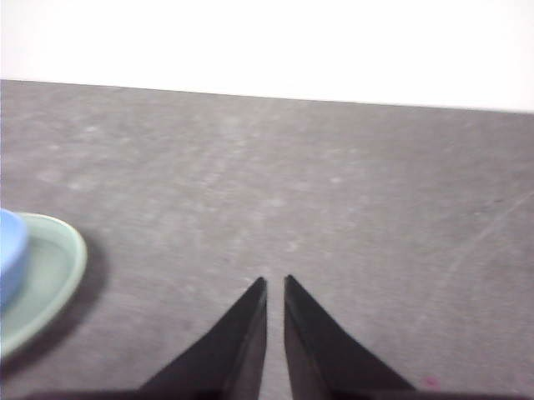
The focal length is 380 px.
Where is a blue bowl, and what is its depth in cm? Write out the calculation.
Location: (13, 231)
Opposite edges: (14, 213), (14, 295)
Size in the image = 295 - 213 = 82 px
True size ≈ 7.1 cm
Depth = focal length × true size / size in the image = 380 × 7.1 / 82 = 32.9 cm
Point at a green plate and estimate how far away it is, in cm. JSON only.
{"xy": [58, 250], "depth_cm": 36.5}
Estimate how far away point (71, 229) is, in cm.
36.2
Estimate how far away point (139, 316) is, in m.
0.310
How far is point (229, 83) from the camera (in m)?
0.742
